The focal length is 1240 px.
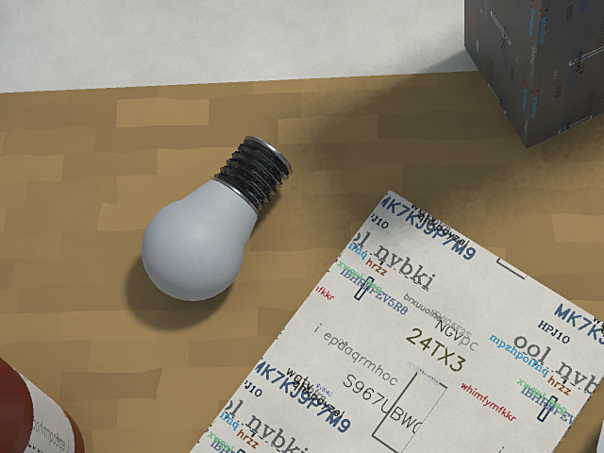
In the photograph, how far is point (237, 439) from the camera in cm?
49.7

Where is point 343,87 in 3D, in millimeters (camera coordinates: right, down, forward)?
(19, -63, 564)

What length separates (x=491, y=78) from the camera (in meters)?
0.54

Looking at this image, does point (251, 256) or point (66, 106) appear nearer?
point (251, 256)

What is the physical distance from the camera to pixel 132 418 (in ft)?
1.70

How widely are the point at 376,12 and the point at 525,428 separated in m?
0.21

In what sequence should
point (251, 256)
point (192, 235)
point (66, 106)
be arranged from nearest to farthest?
point (192, 235) → point (251, 256) → point (66, 106)

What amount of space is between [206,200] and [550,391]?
159mm

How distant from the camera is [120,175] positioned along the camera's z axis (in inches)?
22.09

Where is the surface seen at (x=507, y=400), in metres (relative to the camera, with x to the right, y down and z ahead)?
(0.081, 0.069, 0.490)

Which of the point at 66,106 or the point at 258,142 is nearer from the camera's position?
the point at 258,142

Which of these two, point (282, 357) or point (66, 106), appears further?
point (66, 106)

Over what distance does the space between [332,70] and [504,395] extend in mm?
173

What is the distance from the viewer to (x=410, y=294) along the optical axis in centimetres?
51.2

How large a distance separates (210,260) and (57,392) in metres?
0.09

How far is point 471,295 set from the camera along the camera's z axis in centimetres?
50.8

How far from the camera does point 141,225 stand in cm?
55.0

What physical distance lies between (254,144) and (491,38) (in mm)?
108

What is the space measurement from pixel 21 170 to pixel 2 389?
156 millimetres

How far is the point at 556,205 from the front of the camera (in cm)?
53.0

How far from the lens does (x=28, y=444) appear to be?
44.9 cm

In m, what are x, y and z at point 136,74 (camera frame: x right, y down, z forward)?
(-0.078, -0.072, 0.582)

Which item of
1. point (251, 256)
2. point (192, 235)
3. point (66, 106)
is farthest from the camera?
point (66, 106)
